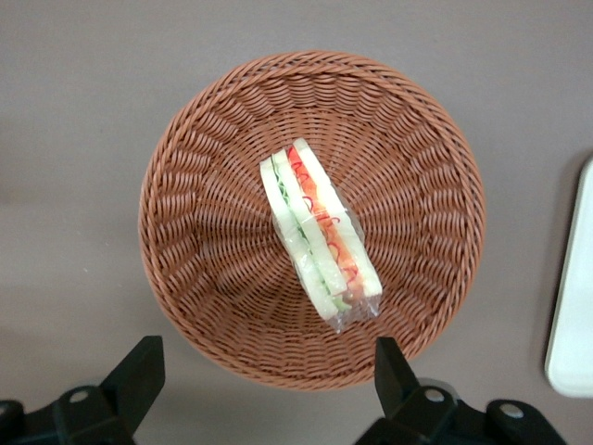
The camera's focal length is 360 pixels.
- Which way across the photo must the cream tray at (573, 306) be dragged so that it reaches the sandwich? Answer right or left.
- left
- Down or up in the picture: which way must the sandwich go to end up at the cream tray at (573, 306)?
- down
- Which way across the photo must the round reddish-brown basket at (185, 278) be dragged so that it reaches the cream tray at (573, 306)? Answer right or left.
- right
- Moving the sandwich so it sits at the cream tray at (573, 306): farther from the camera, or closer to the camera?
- farther
